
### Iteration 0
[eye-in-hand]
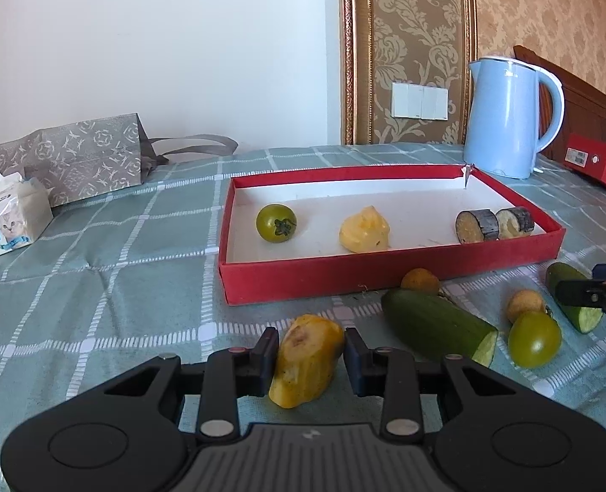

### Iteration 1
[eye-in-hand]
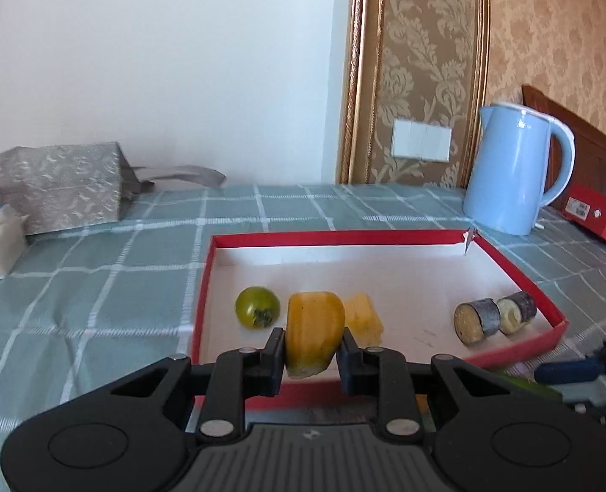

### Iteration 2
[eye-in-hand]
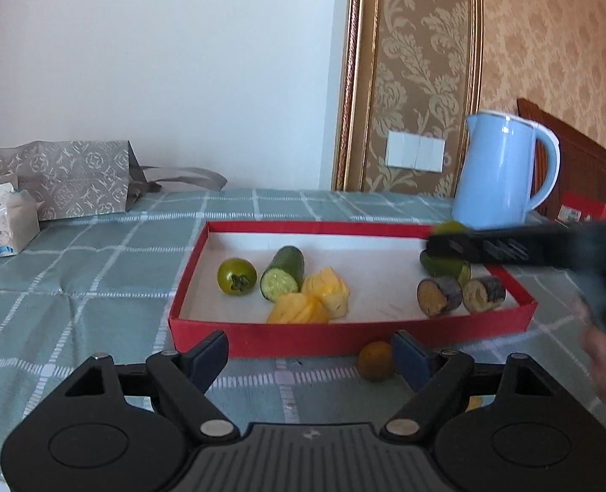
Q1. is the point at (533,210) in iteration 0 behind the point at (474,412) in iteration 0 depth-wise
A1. yes

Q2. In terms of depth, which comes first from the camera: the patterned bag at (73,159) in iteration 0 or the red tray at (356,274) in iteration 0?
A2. That would be the red tray.

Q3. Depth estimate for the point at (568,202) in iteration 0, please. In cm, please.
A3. 39.4 cm from the camera.

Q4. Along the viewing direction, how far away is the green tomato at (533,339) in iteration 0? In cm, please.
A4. Around 13.7 cm.

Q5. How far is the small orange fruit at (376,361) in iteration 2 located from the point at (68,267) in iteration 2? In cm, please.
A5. 33.8 cm

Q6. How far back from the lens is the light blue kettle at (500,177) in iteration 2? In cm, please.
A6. 48.7 cm.

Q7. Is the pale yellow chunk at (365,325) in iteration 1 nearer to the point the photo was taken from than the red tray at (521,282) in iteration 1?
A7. yes

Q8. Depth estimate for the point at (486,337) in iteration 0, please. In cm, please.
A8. That's 13.6 cm.

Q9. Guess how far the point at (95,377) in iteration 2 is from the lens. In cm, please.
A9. That's 7.9 cm.

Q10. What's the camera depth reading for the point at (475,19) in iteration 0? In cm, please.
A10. The camera is 61.7 cm from the point at (475,19) in iteration 0.

